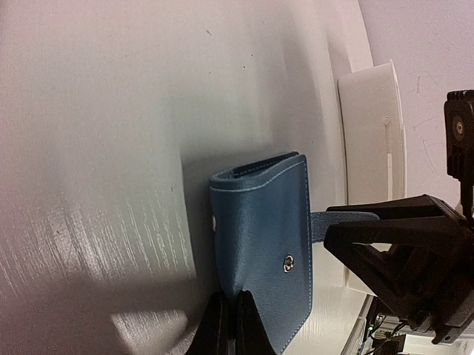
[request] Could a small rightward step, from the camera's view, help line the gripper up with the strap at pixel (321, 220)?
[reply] yes
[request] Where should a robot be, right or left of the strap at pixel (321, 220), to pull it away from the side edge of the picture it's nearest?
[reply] left
